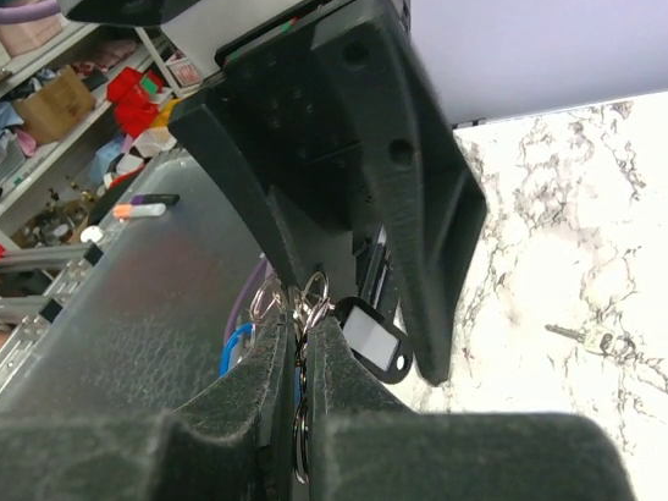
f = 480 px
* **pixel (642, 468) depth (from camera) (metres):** 0.31
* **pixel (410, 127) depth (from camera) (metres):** 0.14
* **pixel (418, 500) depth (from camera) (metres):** 0.03
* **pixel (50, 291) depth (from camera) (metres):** 0.77
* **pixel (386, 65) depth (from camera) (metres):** 0.14
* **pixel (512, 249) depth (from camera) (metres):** 0.49
